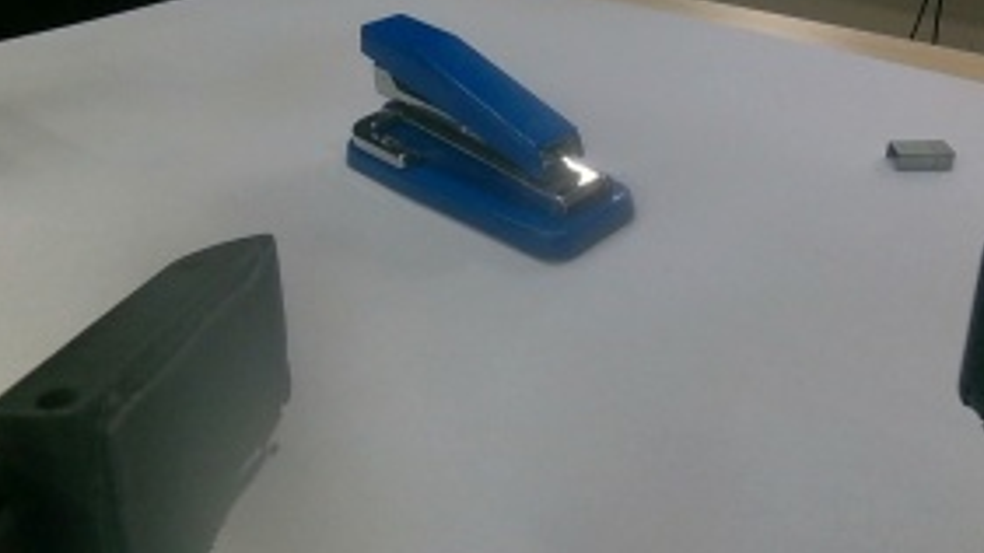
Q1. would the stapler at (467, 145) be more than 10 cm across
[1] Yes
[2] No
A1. [2]

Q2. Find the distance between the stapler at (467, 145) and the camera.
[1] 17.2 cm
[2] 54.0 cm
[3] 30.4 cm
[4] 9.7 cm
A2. [3]

